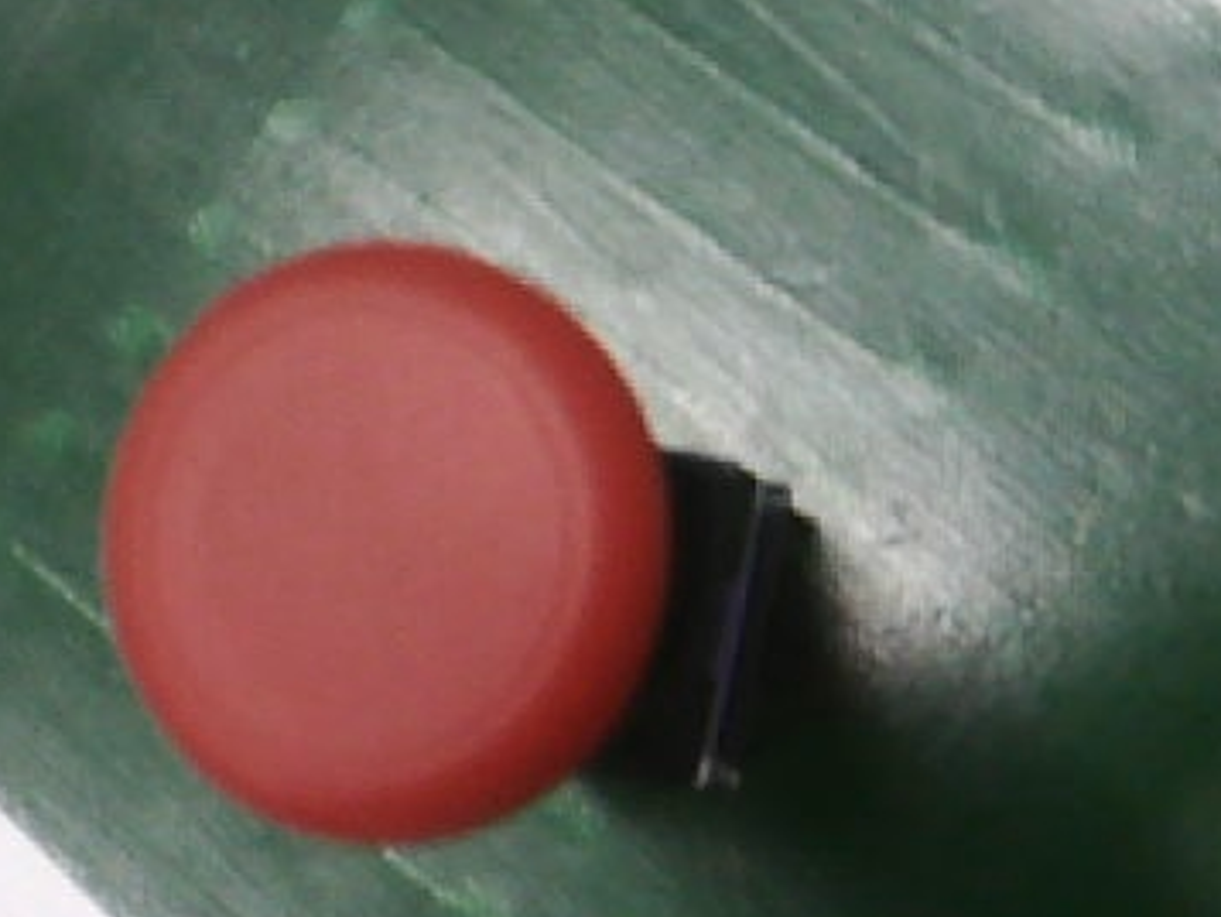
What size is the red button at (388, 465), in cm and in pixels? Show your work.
Actual size: about 3.4 cm
Edges: (388, 244), (388, 840)
Apparent size = 840 - 244 = 596 px
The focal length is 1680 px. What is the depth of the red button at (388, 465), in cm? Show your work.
Depth = focal length * actual size / apparent size = 1680 * 3.4 / 596 = 9.6 cm
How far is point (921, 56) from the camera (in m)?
0.176
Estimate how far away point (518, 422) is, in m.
0.093
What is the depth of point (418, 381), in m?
0.094
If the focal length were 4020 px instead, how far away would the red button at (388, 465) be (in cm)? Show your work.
Depth = focal length * actual size / apparent size = 4020 * 3.4 / 596 = 22.9 cm
